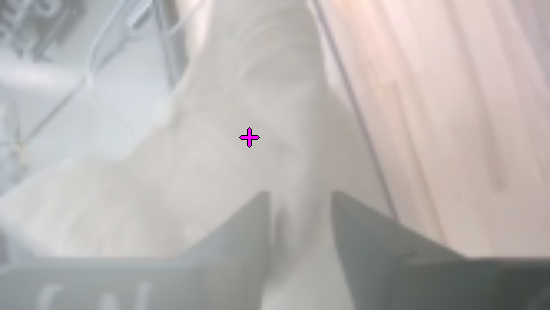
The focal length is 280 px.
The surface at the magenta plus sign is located 5cm from the end effector's fingertips.
